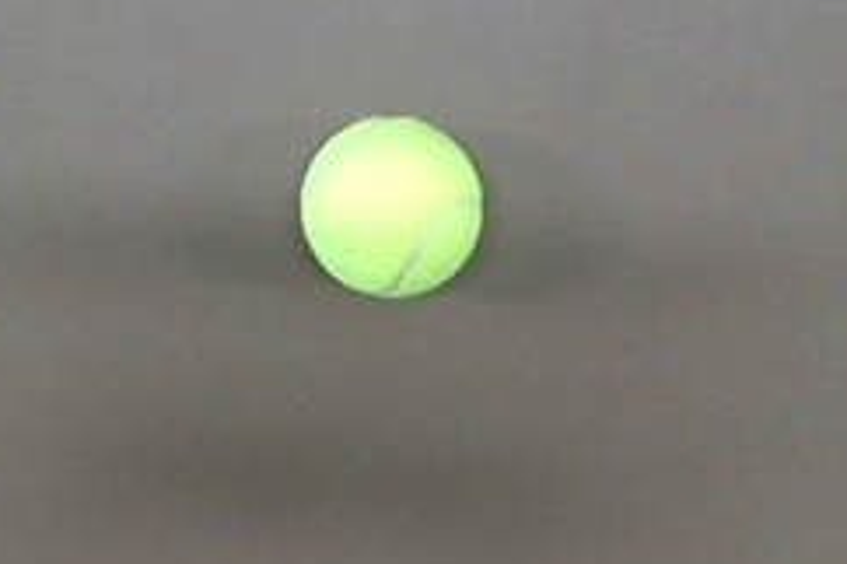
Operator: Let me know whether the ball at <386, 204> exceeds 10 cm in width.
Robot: nope
